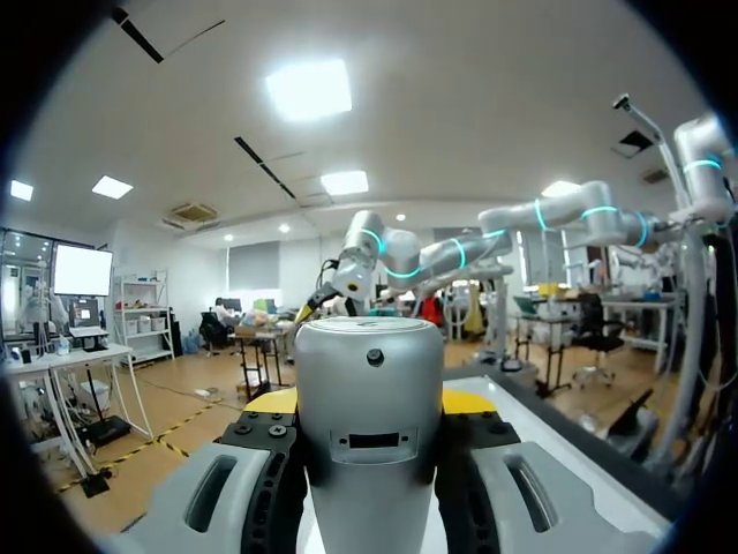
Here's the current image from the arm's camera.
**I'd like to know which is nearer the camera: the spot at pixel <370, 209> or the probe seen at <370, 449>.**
The probe seen at <370, 449>.

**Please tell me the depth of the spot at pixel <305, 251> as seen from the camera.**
511.7 cm.

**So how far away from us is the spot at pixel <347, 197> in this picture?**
381.3 cm.

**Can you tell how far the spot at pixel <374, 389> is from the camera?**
6.9 cm.

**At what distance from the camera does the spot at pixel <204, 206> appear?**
311.3 cm.

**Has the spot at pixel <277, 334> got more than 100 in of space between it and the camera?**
No.

